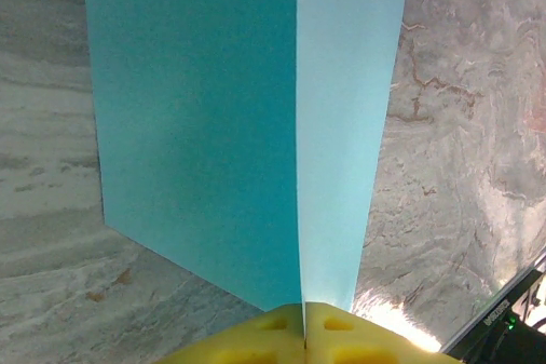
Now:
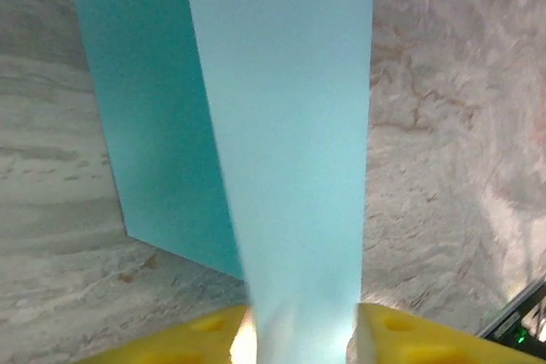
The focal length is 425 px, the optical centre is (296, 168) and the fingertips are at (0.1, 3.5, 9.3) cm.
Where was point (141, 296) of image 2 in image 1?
[114, 315]
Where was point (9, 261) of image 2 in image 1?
out of view
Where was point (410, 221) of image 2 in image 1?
[406, 216]
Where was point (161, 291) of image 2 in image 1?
[136, 307]
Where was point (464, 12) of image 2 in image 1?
out of view
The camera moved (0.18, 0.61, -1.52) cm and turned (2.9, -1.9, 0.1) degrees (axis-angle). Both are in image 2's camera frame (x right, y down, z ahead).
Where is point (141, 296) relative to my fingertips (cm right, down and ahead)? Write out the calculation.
Match in image 1: (114, 315)
Lens distortion: small
Corrected for the turn = (114, 315) rotated by (-2.9, 1.9, -0.1) degrees = (127, 338)
Disparity in y = 338 - 296 = 42 px
Pixels from centre = 338 - 168 = 170 px
Depth = (focal length · move down - pixels from centre · move ahead) / disparity = (425 · 0.61 - 170 · (-1.52)) / 42 = (259.25 - (-258.4)) / 42 = 517.65 / 42 = 12.3 cm
Right of the camera = (x - centre x) · depth / focal length = (141 - 296) · 12.3 / 425 = -4.5 cm
Down from the camera = (y - centre y) · depth / focal length = (296 - 168) · 12.3 / 425 = 3.7 cm
Offset = (right, down, depth) - fingertips = (-4.5, 3.7, 12.3) - (0.1, 3.5, 9.3) = (-4.6, 0.2, 3.0) cm
Between the fingers? no
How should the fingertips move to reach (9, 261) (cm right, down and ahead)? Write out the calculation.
Match in image 1: out of view, so can't triangulate
Depth by eye ≈ 9.9 cm
Right of the camera = (x - centre x) · depth / focal length = (9 - 296) · 9.9 / 425 = -6.7 cm
Down from the camera = (y - centre y) · depth / focal length = (261 - 168) · 9.9 / 425 = 2.2 cm
Offset = (right, down, depth) - fingertips = (-6.7, 2.2, 9.9) - (0.1, 3.5, 9.3) = (-6.8, -1.3, 0.6) cm
Between the fingers? no
